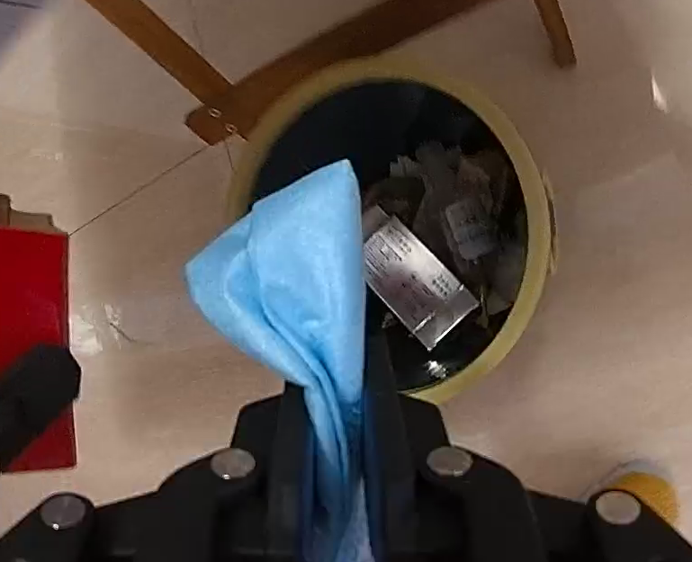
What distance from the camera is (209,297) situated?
115mm

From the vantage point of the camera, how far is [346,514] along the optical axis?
0.325ft

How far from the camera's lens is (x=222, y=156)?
73.2 centimetres

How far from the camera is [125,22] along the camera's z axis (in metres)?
0.424

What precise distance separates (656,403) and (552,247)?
0.944 feet

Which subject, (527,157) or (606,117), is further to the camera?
(606,117)

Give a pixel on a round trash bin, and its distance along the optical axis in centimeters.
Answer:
(534, 240), 31.1 centimeters

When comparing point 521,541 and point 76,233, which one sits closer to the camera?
point 521,541

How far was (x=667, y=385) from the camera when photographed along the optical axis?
48.5cm

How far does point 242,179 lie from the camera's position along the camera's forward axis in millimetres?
404

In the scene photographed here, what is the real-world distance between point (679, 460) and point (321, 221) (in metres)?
0.554

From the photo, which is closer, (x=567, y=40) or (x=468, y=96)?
(x=468, y=96)

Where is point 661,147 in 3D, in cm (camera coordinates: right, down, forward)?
(31.4, -12.3, 47.0)

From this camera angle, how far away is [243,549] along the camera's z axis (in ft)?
0.227

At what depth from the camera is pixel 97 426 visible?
91.1 centimetres

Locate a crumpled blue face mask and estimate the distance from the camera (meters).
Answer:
(296, 274), 0.102 meters

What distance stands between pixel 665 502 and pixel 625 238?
27.6 cm

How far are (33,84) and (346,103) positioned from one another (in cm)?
90.8

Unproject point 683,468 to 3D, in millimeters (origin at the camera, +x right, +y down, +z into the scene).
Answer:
(350, 207, 477)
